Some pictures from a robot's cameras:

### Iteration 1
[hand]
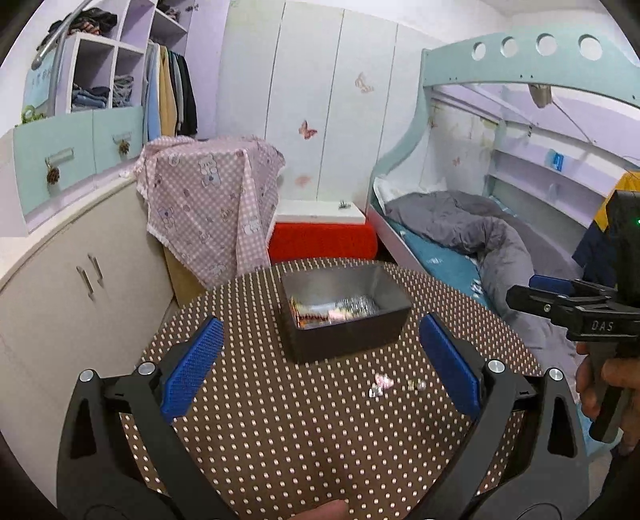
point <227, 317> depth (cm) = 30.4
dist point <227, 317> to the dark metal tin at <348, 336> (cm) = 16.3

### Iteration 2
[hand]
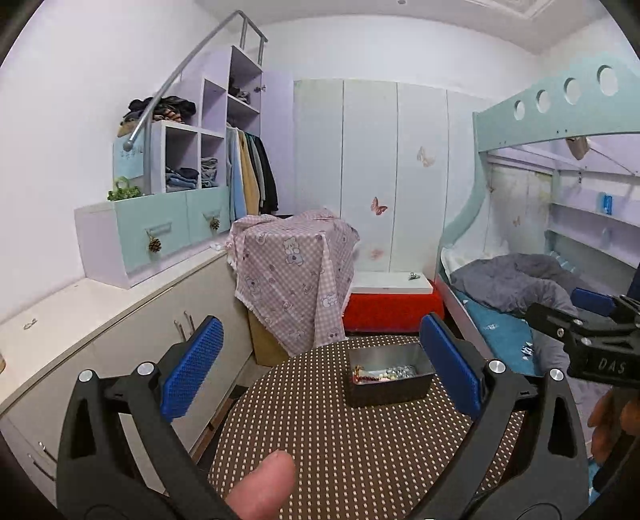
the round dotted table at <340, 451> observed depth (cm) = 26.6
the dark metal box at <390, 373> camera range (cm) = 42.2
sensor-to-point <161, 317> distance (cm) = 65.7
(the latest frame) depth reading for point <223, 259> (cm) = 106.4
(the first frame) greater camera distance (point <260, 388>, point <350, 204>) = point <350, 204>
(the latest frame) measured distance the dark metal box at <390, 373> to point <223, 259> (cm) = 88.3
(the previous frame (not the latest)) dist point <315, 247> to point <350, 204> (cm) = 42.2
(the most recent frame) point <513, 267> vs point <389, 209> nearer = point <513, 267>
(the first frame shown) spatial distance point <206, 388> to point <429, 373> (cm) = 25.7
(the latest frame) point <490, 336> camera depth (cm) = 87.2
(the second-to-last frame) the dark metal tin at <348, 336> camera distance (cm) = 25.2
